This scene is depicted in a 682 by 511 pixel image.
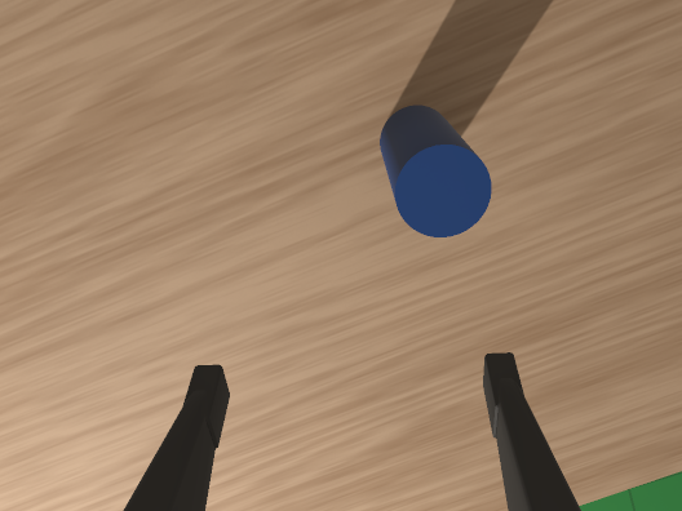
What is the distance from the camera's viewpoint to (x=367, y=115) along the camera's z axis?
23.9 centimetres

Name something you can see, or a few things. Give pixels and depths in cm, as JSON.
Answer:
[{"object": "cylinder", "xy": [433, 173], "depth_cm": 17.9}]

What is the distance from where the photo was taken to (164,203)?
252 mm

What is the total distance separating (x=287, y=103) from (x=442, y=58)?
0.060 meters

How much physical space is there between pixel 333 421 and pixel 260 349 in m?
0.051

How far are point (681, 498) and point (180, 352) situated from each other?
261 mm

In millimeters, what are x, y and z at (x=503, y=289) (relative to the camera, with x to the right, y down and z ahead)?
(70, 15, 269)

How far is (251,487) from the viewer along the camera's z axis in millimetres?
309

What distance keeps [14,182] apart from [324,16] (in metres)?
0.136

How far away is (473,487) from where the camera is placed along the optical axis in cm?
31.1

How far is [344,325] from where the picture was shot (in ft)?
0.901

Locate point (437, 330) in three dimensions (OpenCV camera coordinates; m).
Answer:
(0.043, 0.033, 0.276)

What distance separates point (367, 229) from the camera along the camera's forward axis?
0.844 ft

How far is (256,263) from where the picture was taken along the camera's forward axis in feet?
0.863

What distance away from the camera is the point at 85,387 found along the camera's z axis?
0.286 metres
